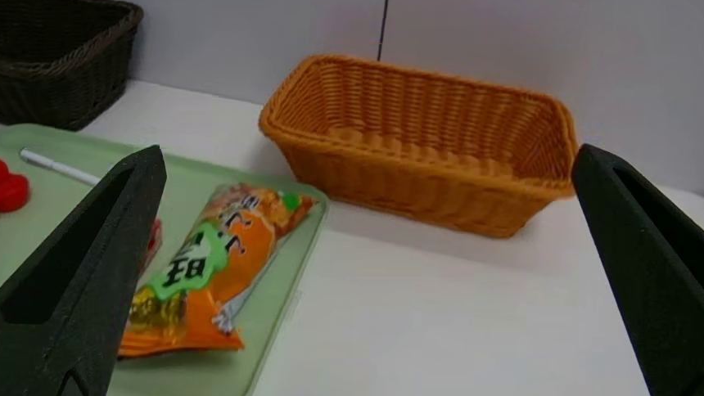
Operator: What is the depth value of the surface at x=68, y=258? Answer in centimeters. Spell it out.
Robot: eight centimetres
Operator: What is the depth value of the surface at x=512, y=152? Answer in centimeters. Spell it out.
Robot: sixty centimetres
Operator: What is the depth value of the surface at x=233, y=209? Answer in centimeters. Spell it out.
Robot: forty-one centimetres
Operator: What is the depth value of the surface at x=679, y=327? Answer in centimeters. Spell it out.
Robot: eight centimetres
Operator: What is the depth value of the surface at x=162, y=32? Answer in centimeters. Spell it out.
Robot: sixty-six centimetres
Operator: What is the depth value of the surface at x=82, y=177? Answer in centimeters. Spell it out.
Robot: fifty-two centimetres
Operator: How far from the camera would you say the surface at x=391, y=155 is? Answer in centimeters. Spell it out.
Robot: forty-six centimetres
